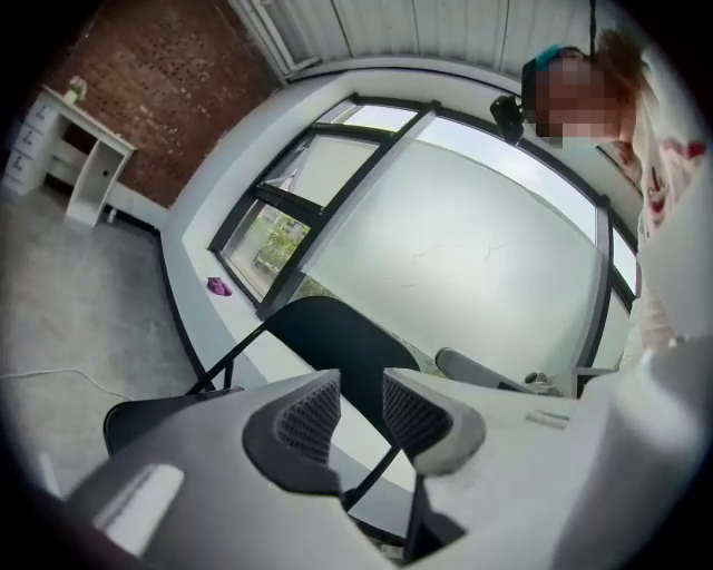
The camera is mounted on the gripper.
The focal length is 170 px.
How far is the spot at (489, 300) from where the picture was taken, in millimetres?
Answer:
Depth: 688 mm.
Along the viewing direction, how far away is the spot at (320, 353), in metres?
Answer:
It's 0.375 m away.
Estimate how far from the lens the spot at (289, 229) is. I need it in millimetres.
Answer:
Close to 1138 mm.
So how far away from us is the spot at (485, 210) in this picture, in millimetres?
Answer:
Looks like 761 mm.
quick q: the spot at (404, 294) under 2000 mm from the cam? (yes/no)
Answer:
Yes
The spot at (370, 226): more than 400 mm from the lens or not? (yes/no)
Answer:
Yes
